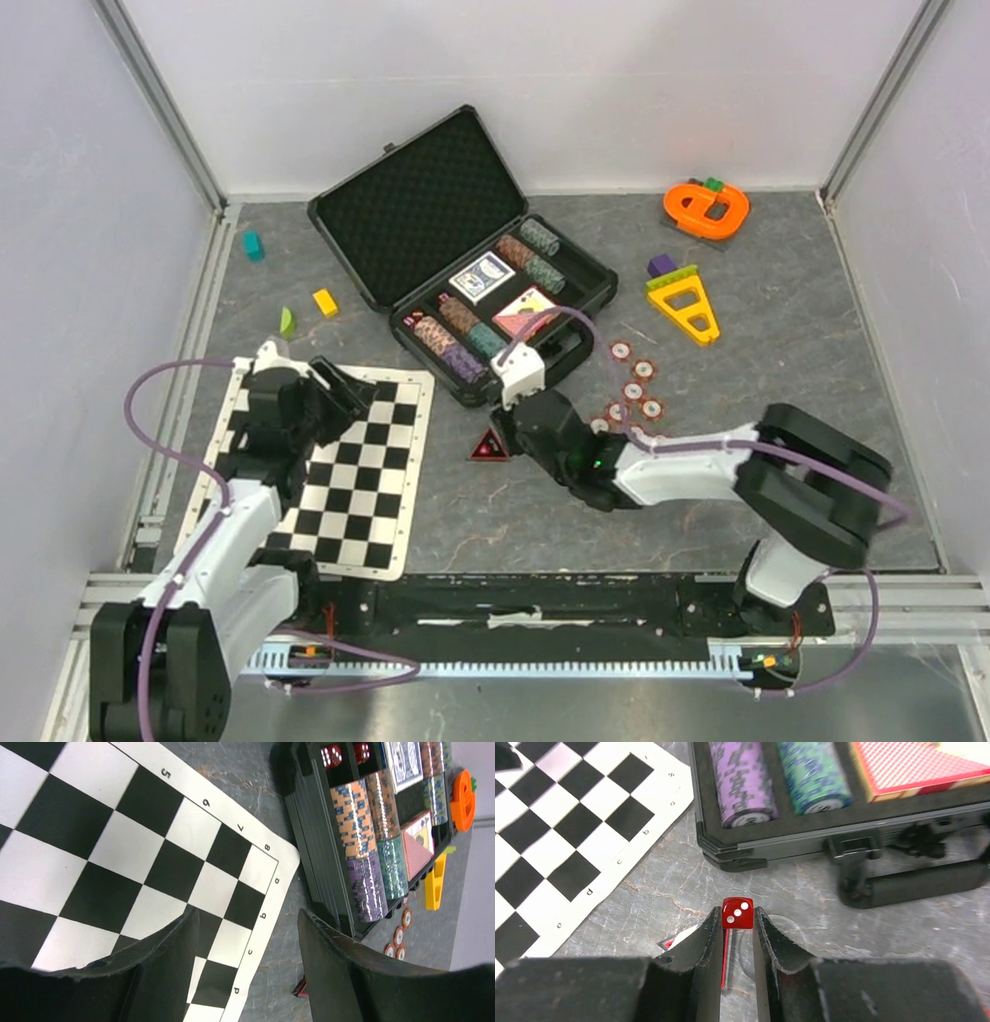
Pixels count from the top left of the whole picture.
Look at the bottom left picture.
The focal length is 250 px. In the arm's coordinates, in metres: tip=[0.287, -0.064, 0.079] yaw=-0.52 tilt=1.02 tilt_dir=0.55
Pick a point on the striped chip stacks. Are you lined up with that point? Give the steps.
Striped chip stacks: at (356, 846)
Going straight down, the gripper lands at: (195, 903)
Error right in the image ≈ 0.129 m
Error up in the image ≈ 0.047 m
Image right, in the arm's axes = (cos(yaw), sin(yaw)) = (cos(-0.52), sin(-0.52)) = (0.868, -0.497)
Image up, in the arm's axes = (-sin(yaw), cos(yaw)) = (0.497, 0.868)
Move = error right × image right + error up × image up = 0.129 × (0.868, -0.497) + 0.047 × (0.497, 0.868) = (0.135, -0.023) m
Goal = tip + move = (0.287, -0.064) + (0.135, -0.023) = (0.422, -0.087) m
Distance to move = √(0.135² + (-0.023)²) = 0.137 m
Lined up (within 0.02 m)? 0.137 ≥ 0.02, so no
